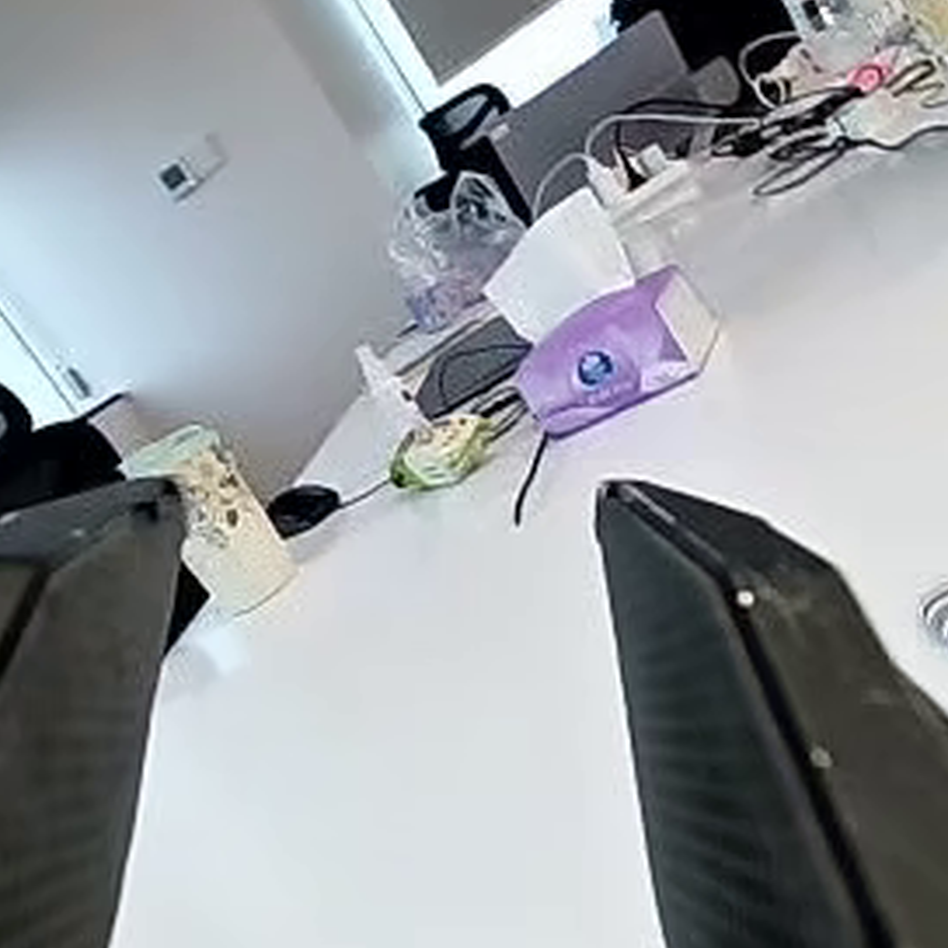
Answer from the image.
**Question:** how wide is the tissue box at (643, 336), more than 0.1 meters? (yes/no)
**Answer:** no

**Question:** How long does the tissue box at (643, 336) measure from end to end? No need to be exact. Reply in plain English.
**Answer:** Roughly 0.14 meters at its longest.

**Question:** What's the camera's distance to the tissue box at (643, 336)? No need to be exact. Reply in plain English.
**Answer:** Estimated at 0.71 meters.

